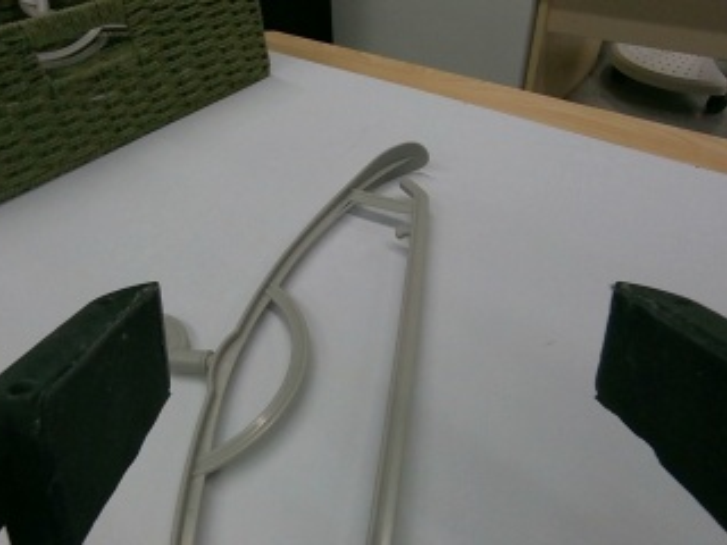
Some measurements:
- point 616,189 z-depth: 36cm.
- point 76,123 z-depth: 42cm.
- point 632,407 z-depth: 9cm.
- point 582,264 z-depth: 31cm.
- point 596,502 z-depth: 21cm.
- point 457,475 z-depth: 22cm.
